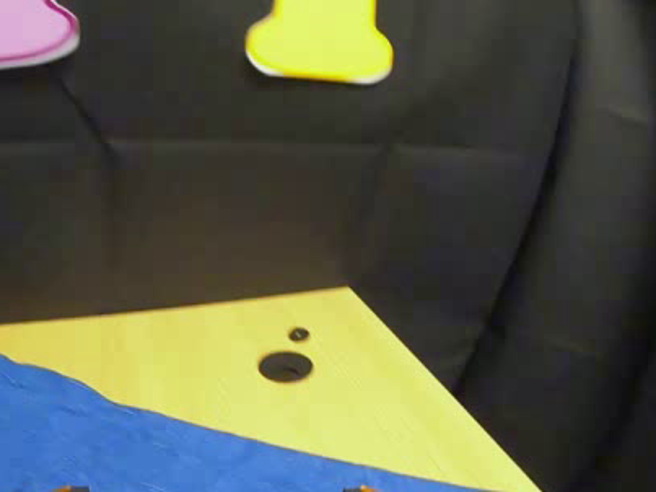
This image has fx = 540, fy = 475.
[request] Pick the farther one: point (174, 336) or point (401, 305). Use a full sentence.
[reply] Of the two, point (174, 336) and point (401, 305), the farther is point (401, 305).
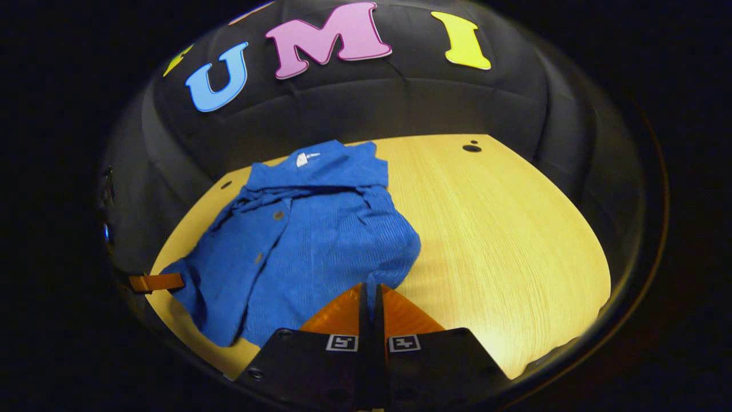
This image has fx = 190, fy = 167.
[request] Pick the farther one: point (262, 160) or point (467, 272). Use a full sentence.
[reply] Of the two, point (262, 160) and point (467, 272), the farther is point (262, 160).
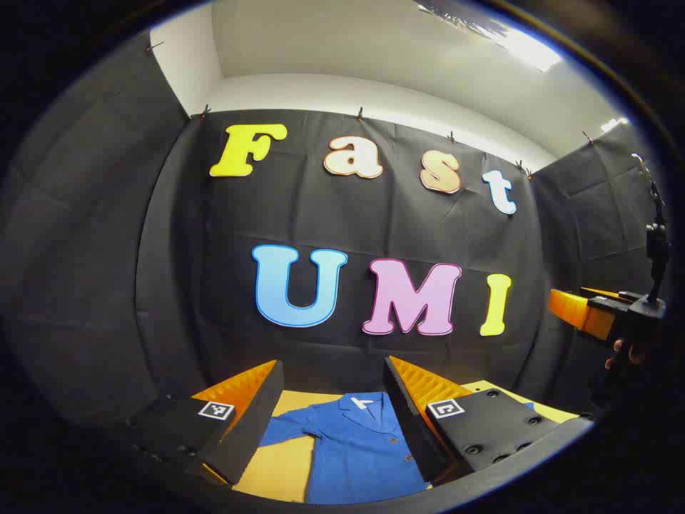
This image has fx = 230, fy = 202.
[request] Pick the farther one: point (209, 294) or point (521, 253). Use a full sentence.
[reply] Of the two, point (209, 294) and point (521, 253), the farther is point (521, 253).
